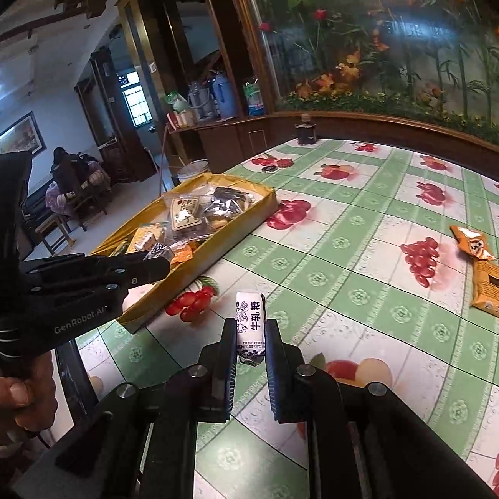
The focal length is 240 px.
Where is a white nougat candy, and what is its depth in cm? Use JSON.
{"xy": [250, 324], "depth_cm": 11.5}
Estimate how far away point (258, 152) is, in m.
1.520
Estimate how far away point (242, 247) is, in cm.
32.6
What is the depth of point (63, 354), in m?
0.230
